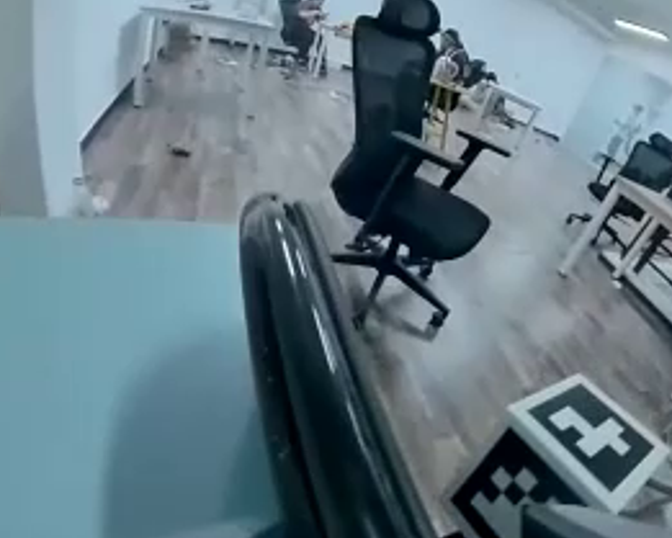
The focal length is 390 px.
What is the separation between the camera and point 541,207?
354.5cm

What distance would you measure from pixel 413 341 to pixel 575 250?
1.648 metres

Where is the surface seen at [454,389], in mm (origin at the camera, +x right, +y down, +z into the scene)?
(431, 449, 1347)

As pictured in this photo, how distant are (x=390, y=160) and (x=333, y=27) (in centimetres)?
516.6

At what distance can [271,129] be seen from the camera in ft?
10.478

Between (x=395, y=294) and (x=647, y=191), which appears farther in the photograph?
(x=647, y=191)

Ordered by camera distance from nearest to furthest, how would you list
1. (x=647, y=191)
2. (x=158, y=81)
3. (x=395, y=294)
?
(x=395, y=294)
(x=647, y=191)
(x=158, y=81)

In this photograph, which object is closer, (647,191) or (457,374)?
(457,374)

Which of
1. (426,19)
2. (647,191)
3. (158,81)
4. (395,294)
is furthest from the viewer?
(158,81)

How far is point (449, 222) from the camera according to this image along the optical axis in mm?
1399

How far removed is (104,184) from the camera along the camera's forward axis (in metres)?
1.981

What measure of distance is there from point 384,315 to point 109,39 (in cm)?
261.1

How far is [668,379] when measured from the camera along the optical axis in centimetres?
169.8

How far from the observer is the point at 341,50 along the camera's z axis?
229.56 inches

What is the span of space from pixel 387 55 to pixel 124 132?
205.6 cm

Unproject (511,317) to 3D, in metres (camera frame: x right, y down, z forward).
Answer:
(0.887, 0.241, 1.836)

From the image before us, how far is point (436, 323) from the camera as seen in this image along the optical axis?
1.617m

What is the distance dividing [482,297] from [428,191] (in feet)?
2.232

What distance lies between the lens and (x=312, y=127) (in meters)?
3.517

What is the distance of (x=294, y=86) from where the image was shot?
479.4 centimetres

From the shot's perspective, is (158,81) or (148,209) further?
(158,81)

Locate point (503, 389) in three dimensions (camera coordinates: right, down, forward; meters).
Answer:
(0.658, 0.481, 1.399)

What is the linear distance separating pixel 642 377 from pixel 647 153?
101.08 inches
